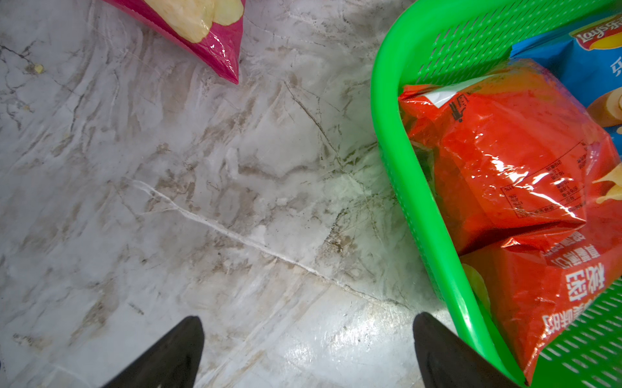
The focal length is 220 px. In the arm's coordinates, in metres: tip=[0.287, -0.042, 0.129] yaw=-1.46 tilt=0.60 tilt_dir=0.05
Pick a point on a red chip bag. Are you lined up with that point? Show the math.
Red chip bag: at (528, 173)
Where the gripper would land, going straight down: (302, 273)
Error right in the picture ≈ 0.133 m
Error up in the picture ≈ 0.071 m
Picture right, in the arm's axes = (cos(yaw), sin(yaw)) = (cos(-1.46), sin(-1.46)) = (0.111, -0.994)
Picture up, in the arm's axes = (-sin(yaw), cos(yaw)) = (0.994, 0.111)
Move = error right · picture right + error up · picture up = 0.133 · (0.111, -0.994) + 0.071 · (0.994, 0.111) = (0.085, -0.124) m
Target = tip + move = (0.287, -0.042) + (0.085, -0.124) = (0.372, -0.166) m
Distance to move = √(0.085² + (-0.124)²) = 0.150 m
Lined up (within 0.02 m)? 0.150 ≥ 0.02, so no
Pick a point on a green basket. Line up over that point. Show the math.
Green basket: at (448, 39)
Where the gripper would land, going straight down: (302, 273)
Error right in the picture ≈ 0.101 m
Error up in the picture ≈ 0.164 m
Picture right, in the arm's axes = (cos(yaw), sin(yaw)) = (cos(-1.46), sin(-1.46)) = (0.111, -0.994)
Picture up, in the arm's axes = (-sin(yaw), cos(yaw)) = (0.994, 0.111)
Move = error right · picture right + error up · picture up = 0.101 · (0.111, -0.994) + 0.164 · (0.994, 0.111) = (0.174, -0.082) m
Target = tip + move = (0.287, -0.042) + (0.174, -0.082) = (0.461, -0.124) m
Distance to move = √(0.174² + (-0.082)²) = 0.192 m
Already lined up (within 0.02 m)? 0.192 ≥ 0.02, so no
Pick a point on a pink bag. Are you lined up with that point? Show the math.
Pink bag: at (217, 49)
Where the gripper would land, going straight down: (302, 273)
Error right in the picture ≈ -0.073 m
Error up in the picture ≈ 0.181 m
Picture right, in the arm's axes = (cos(yaw), sin(yaw)) = (cos(-1.46), sin(-1.46)) = (0.111, -0.994)
Picture up, in the arm's axes = (-sin(yaw), cos(yaw)) = (0.994, 0.111)
Move = error right · picture right + error up · picture up = -0.073 · (0.111, -0.994) + 0.181 · (0.994, 0.111) = (0.172, 0.093) m
Target = tip + move = (0.287, -0.042) + (0.172, 0.093) = (0.459, 0.051) m
Distance to move = √(0.172² + 0.093²) = 0.196 m
Lined up (within 0.02 m)? 0.196 ≥ 0.02, so no
